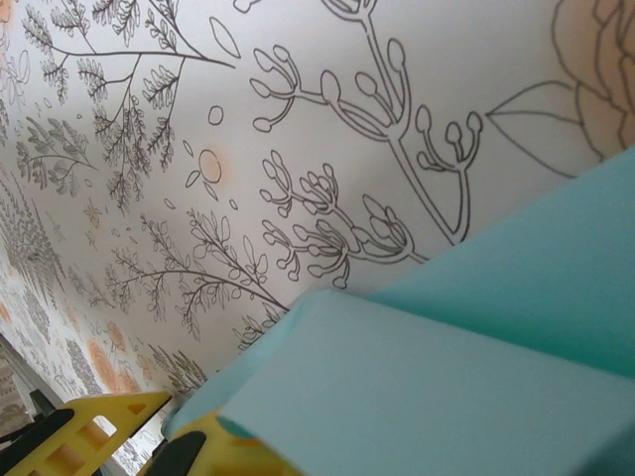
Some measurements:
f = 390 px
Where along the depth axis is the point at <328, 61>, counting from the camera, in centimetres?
6.7
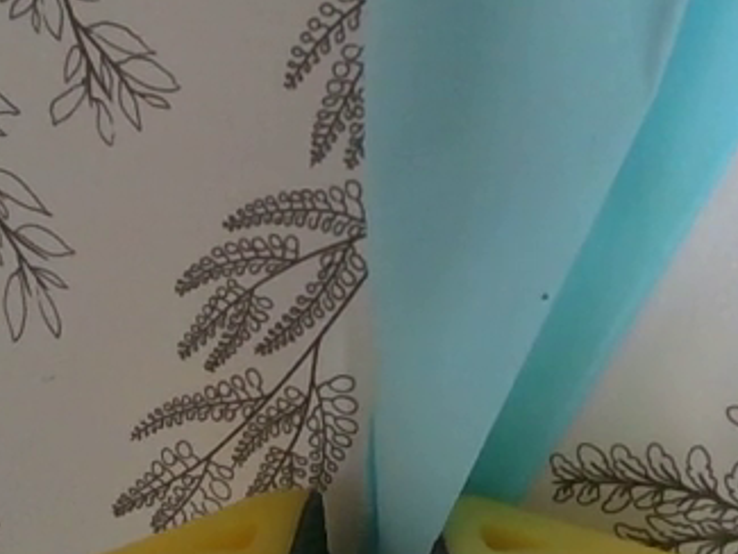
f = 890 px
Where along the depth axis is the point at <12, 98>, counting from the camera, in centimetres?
9.6
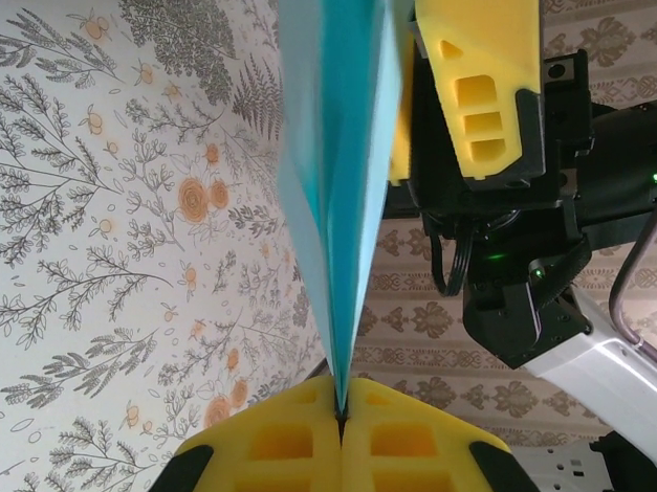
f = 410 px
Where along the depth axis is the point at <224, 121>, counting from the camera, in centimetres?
41.2
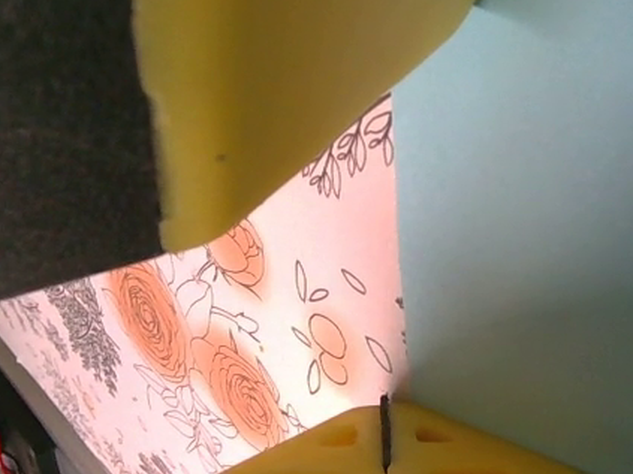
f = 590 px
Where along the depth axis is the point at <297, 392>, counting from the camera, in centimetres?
11.4
